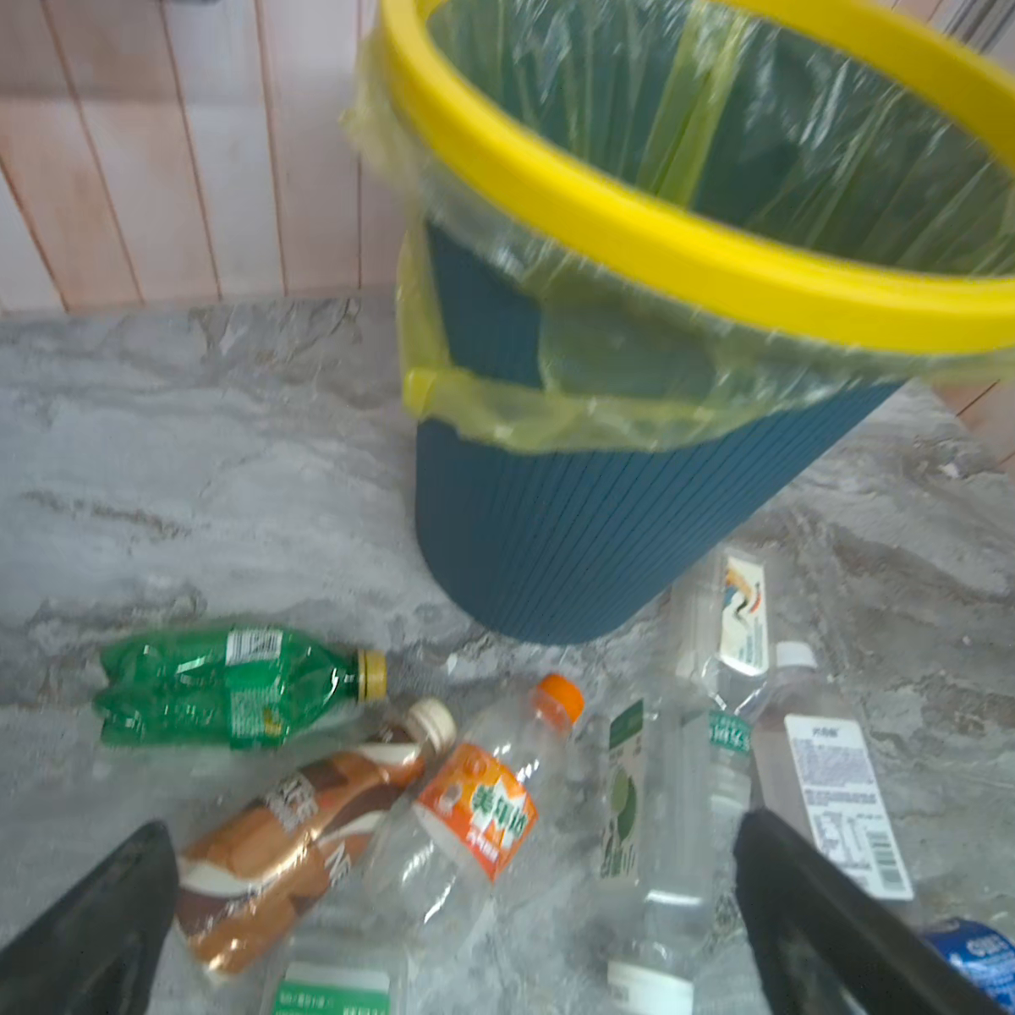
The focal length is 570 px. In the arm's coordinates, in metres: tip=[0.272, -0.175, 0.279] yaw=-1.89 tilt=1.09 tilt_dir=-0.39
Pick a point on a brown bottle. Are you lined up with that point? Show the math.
Brown bottle: pixel (293, 836)
Going straight down, the gripper lands at: (386, 927)
Gap right in the picture ≈ -0.049 m
Gap up in the picture ≈ 0.033 m
Picture right, in the arm's axes = (cos(yaw), sin(yaw)) = (cos(-1.89), sin(-1.89)) = (-0.314, -0.949)
Picture up, in the arm's axes = (-sin(yaw), cos(yaw)) = (0.949, -0.314)
Move = gap right × picture right + gap up × picture up = -0.049 × (-0.314, -0.949) + 0.033 × (0.949, -0.314) = (0.047, 0.036) m
Target = tip + move = (0.272, -0.175) + (0.047, 0.036) = (0.319, -0.139) m
Distance to move = √(0.047² + 0.036²) = 0.059 m
Lined up (within 0.02 m)? 0.059 ≥ 0.02, so no
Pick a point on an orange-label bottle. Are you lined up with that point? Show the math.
Orange-label bottle: pixel (473, 809)
Going straight down, the gripper lands at: (386, 927)
Gap right in the picture ≈ 0.039 m
Gap up in the picture ≈ 0.045 m
Picture right, in the arm's axes = (cos(yaw), sin(yaw)) = (cos(-1.89), sin(-1.89)) = (-0.314, -0.949)
Picture up, in the arm's axes = (-sin(yaw), cos(yaw)) = (0.949, -0.314)
Move = gap right × picture right + gap up × picture up = 0.039 × (-0.314, -0.949) + 0.045 × (0.949, -0.314) = (0.030, -0.051) m
Target = tip + move = (0.272, -0.175) + (0.030, -0.051) = (0.302, -0.226) m
Distance to move = √(0.030² + (-0.051)²) = 0.059 m
Lined up (within 0.02 m)? 0.059 ≥ 0.02, so no
